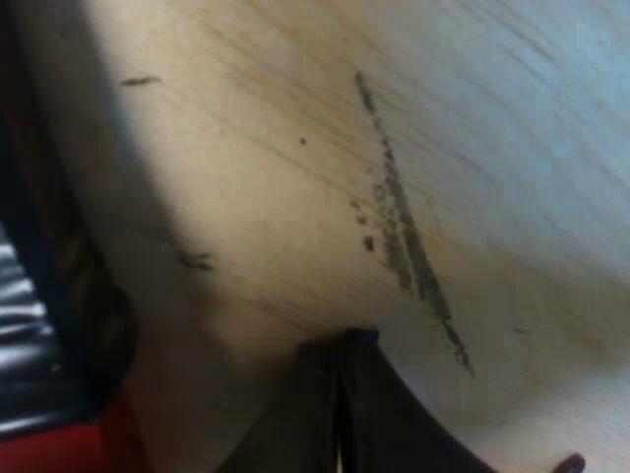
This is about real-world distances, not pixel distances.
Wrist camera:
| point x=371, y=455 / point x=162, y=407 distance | 0.052 m |
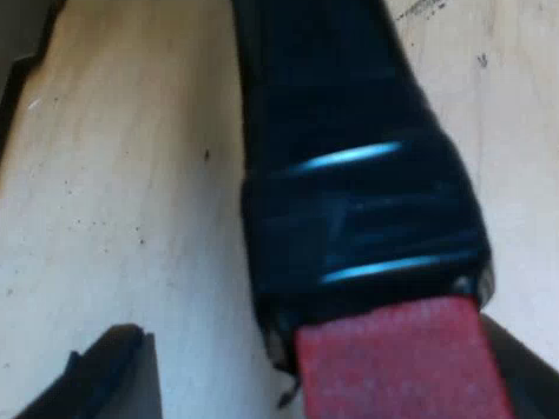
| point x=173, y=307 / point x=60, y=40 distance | 0.134 m |
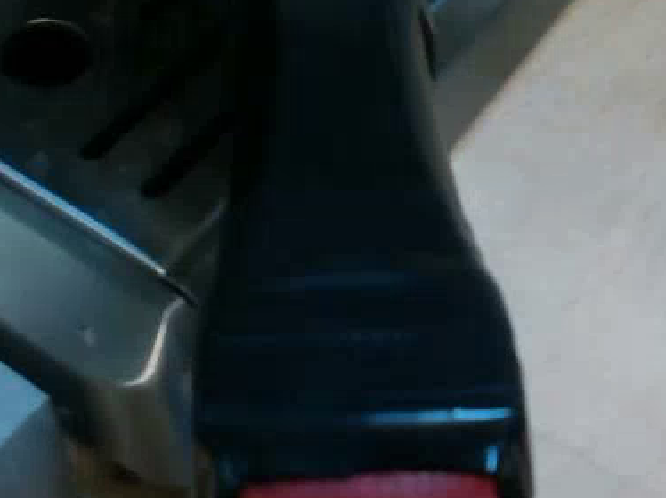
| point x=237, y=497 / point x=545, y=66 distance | 0.267 m |
